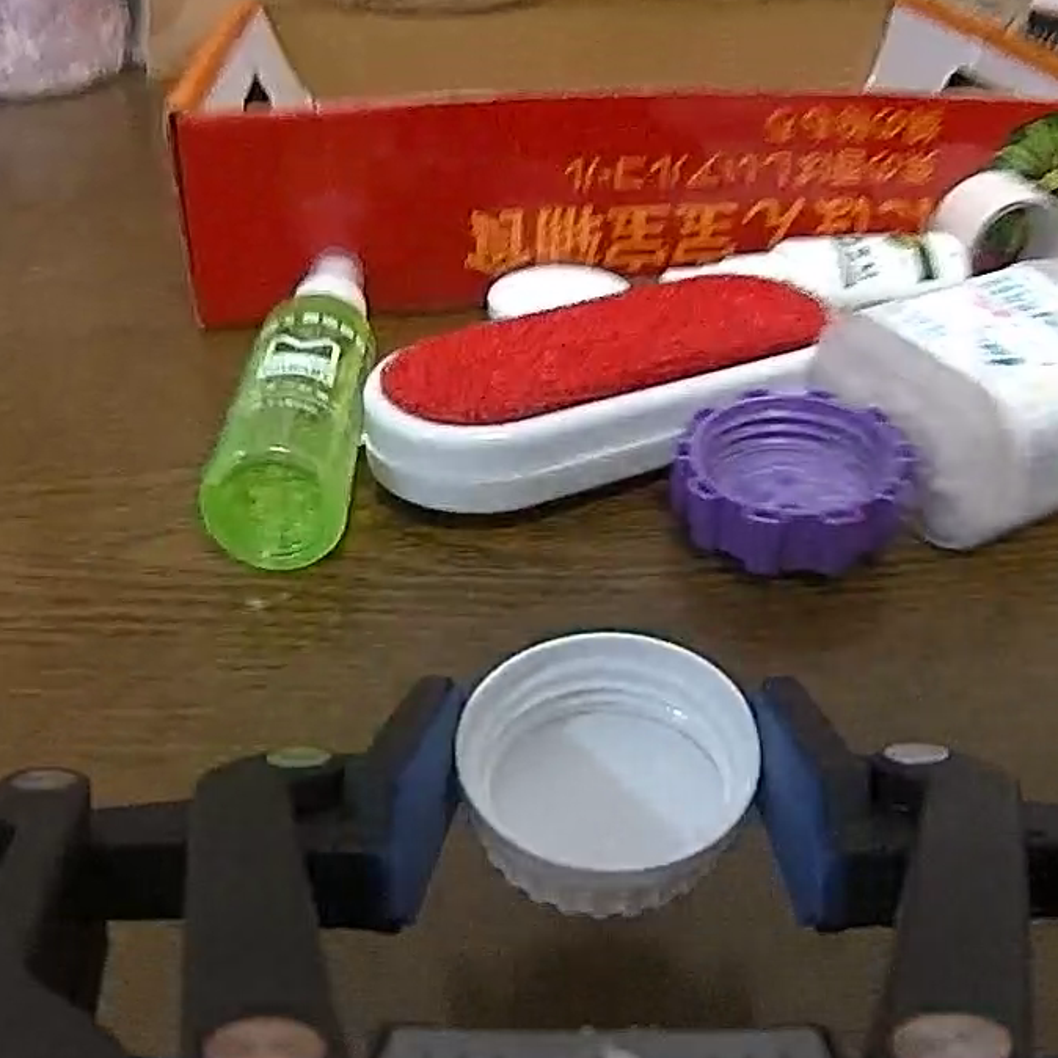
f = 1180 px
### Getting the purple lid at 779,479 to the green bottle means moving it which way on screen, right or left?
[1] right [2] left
[2]

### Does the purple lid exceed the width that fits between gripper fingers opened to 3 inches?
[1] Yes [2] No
[2]

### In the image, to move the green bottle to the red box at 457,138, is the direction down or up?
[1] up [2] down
[1]

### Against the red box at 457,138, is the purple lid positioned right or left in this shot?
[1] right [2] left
[1]

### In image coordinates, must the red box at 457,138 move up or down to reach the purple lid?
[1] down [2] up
[1]

